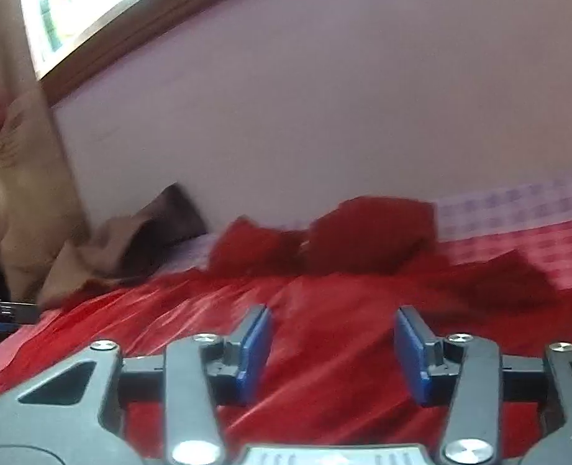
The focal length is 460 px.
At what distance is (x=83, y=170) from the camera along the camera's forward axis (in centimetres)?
88.5

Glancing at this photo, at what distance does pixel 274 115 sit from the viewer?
0.575 m

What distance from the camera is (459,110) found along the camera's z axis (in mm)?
450

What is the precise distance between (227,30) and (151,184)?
31.6cm

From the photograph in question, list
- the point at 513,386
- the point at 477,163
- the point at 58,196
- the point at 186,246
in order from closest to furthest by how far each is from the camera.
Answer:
1. the point at 513,386
2. the point at 477,163
3. the point at 186,246
4. the point at 58,196

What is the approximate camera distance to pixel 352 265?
1.289 ft

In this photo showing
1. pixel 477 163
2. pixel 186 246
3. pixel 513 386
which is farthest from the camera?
pixel 186 246

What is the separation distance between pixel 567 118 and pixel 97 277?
68.5cm

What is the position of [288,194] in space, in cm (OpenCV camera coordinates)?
(0.3, -5.1, 62.4)

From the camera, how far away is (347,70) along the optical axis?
497 millimetres

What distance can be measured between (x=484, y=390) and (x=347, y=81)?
477mm

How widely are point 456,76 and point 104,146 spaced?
2.059 feet

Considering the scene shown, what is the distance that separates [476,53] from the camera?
1.363 feet

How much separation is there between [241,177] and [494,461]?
2.022 feet

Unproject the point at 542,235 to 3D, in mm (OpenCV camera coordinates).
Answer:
(236, 6, 387)

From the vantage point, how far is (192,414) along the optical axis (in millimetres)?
67

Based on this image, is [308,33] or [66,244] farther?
[66,244]

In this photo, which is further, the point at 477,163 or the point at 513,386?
the point at 477,163

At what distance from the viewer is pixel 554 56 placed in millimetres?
372

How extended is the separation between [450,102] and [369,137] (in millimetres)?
105

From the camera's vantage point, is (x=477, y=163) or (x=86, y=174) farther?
(x=86, y=174)

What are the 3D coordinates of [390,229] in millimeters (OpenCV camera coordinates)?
(89, -3, 394)

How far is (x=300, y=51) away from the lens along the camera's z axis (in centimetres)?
51.7
